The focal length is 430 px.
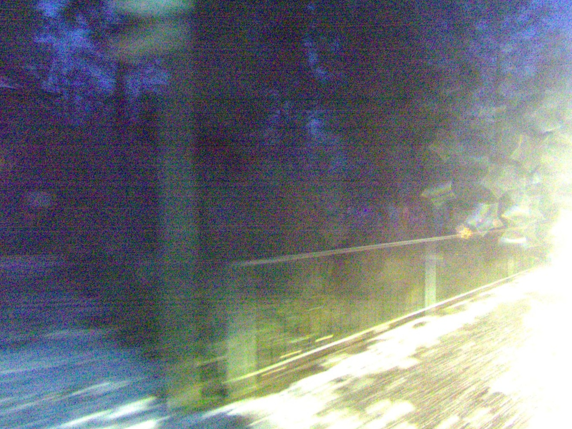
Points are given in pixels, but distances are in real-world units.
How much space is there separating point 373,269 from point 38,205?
6.81 meters

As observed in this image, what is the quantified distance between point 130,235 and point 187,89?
257 centimetres

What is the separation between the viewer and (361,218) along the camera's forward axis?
9.12 meters

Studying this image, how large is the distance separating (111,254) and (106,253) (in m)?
0.35

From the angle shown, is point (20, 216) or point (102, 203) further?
point (20, 216)

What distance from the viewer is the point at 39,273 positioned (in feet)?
22.1

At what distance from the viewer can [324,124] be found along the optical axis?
4936 mm

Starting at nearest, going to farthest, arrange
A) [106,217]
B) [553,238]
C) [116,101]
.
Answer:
1. [106,217]
2. [553,238]
3. [116,101]

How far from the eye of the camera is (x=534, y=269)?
8.54m

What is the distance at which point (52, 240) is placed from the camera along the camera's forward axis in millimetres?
8638

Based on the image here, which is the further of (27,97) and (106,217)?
(27,97)

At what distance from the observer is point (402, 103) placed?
19.1 ft

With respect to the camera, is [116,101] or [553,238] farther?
[116,101]

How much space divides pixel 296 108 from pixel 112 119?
693cm

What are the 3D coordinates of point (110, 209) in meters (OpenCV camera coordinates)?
(-2.41, -0.07, 5.85)

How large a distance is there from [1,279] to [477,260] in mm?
7003

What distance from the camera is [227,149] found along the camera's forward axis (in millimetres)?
8035

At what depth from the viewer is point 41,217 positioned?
853cm

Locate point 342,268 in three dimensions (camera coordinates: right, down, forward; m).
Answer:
(1.24, 1.15, 9.48)

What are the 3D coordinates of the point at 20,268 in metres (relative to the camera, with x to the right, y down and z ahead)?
(-4.39, 0.85, 7.07)

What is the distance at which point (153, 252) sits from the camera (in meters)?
4.17

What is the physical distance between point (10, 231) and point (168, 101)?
391cm

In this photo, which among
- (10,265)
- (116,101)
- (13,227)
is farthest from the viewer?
(116,101)
